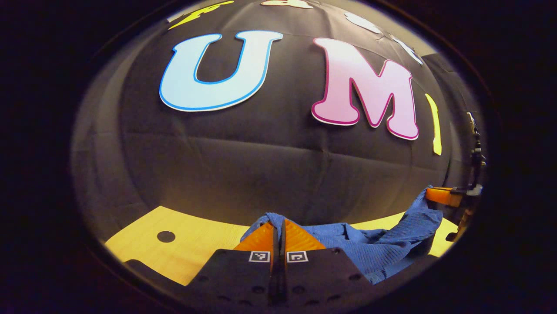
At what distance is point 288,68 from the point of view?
25.1cm

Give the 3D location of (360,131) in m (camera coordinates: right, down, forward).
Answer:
(0.200, -0.075, 0.289)

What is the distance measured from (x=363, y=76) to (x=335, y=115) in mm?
174

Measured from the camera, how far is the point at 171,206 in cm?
33.8

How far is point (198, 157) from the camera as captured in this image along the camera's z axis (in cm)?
29.1

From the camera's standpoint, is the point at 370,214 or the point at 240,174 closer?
the point at 240,174

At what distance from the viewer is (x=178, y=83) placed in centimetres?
22.9

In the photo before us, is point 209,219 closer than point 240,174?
No

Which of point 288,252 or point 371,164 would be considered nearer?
point 288,252

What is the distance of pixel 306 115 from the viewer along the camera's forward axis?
0.278 m

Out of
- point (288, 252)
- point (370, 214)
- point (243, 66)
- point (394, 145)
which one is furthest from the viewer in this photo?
point (370, 214)

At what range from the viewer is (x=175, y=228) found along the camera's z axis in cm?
26.0

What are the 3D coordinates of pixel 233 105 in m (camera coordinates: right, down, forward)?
(-0.095, -0.128, 0.262)

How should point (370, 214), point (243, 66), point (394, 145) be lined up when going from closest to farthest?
point (243, 66)
point (394, 145)
point (370, 214)

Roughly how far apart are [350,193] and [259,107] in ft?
1.073

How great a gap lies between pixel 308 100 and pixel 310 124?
59 millimetres

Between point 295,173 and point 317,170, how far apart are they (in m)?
0.052

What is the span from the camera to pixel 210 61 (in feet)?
0.750

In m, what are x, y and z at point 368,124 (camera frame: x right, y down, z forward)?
(0.227, -0.100, 0.285)

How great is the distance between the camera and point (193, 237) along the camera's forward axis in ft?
0.829

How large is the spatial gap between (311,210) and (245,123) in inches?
11.46

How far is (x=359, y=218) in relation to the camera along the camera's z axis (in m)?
0.351

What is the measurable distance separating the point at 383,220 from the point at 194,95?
711 millimetres
